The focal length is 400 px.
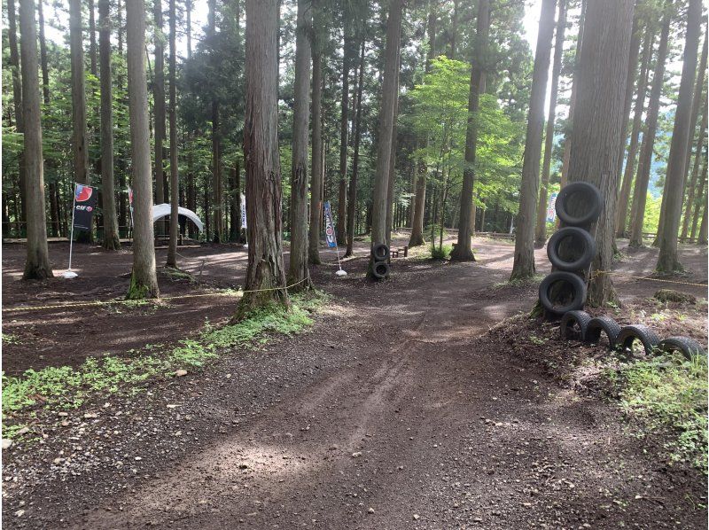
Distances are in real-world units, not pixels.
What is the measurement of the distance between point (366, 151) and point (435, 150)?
37.8ft

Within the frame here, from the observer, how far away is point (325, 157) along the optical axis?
28078 mm

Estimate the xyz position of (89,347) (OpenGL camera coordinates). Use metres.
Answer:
(-3.80, -1.19, -5.80)

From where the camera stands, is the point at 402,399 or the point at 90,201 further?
the point at 90,201

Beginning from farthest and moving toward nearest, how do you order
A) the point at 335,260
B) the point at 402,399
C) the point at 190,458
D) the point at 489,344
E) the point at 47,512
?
the point at 335,260
the point at 489,344
the point at 402,399
the point at 190,458
the point at 47,512

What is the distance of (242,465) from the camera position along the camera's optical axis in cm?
318

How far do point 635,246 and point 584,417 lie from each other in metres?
20.4

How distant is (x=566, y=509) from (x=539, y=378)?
227 cm

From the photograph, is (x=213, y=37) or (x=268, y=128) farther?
(x=213, y=37)

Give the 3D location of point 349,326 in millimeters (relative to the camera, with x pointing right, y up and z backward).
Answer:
(-92, -1157, -7582)

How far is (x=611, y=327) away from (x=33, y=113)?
1276 cm

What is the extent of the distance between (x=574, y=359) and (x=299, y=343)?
12.1ft

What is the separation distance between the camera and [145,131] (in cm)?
867

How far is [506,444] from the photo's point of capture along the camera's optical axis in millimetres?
3439

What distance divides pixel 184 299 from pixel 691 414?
9.54 m

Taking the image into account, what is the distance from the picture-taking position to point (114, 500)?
2.74 meters

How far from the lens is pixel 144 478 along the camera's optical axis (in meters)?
2.97

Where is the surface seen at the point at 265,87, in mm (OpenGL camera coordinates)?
(-1457, 2907, -6605)

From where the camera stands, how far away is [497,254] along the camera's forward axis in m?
20.9

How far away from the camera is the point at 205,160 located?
2759cm

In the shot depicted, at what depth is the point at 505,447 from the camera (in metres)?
3.40

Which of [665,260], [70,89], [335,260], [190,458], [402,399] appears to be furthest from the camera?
[70,89]

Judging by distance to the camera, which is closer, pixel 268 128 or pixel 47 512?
pixel 47 512
